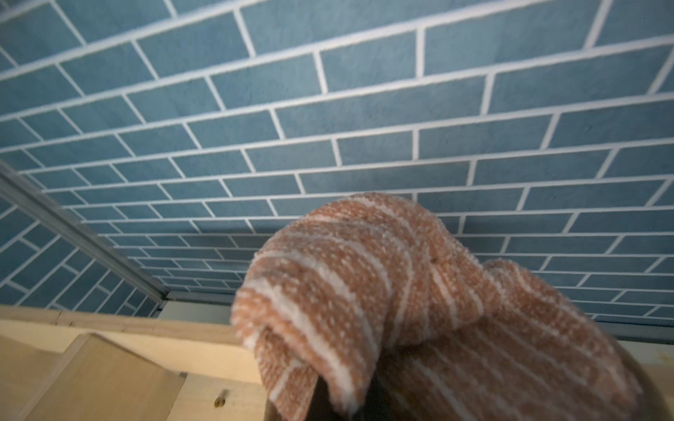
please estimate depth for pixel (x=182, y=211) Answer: About 427 millimetres.
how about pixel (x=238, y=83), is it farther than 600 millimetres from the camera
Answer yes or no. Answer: No.
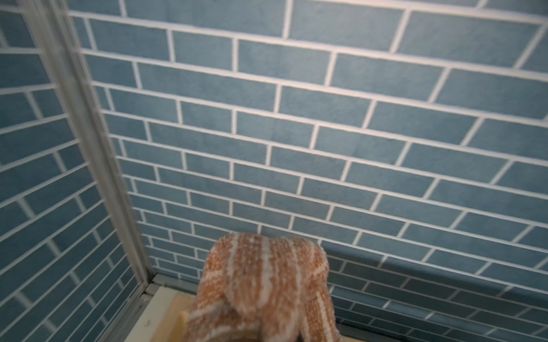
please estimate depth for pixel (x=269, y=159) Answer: About 318 millimetres.
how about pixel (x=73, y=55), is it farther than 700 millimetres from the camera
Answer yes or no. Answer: No.
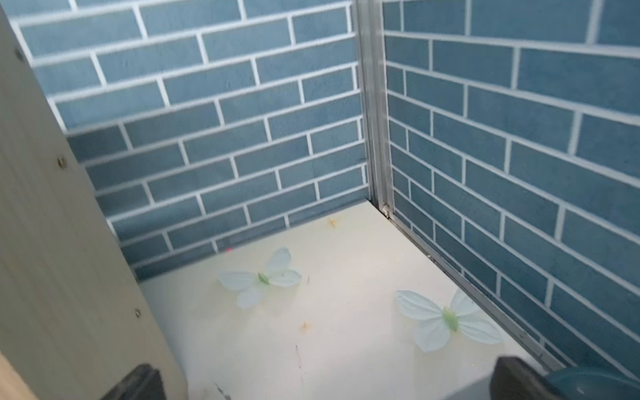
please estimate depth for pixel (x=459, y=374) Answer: About 344 millimetres.
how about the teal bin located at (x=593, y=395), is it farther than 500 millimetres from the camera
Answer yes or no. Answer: No.
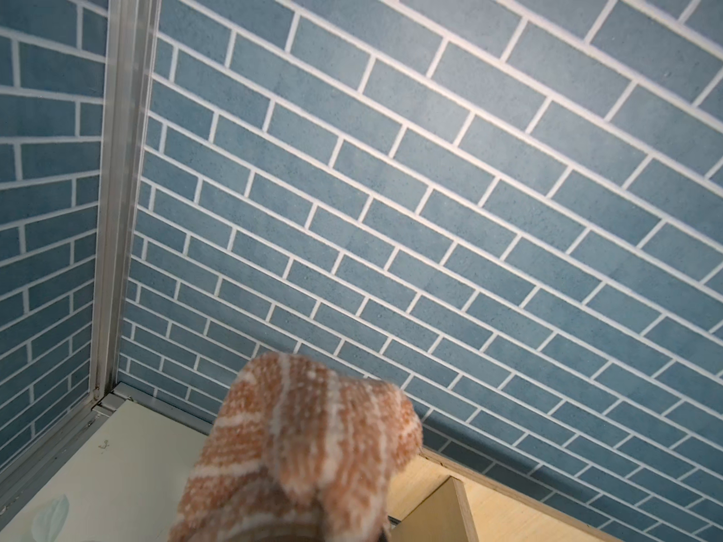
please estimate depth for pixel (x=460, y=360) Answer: About 483 millimetres.
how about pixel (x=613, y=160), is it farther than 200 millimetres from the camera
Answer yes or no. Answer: Yes.
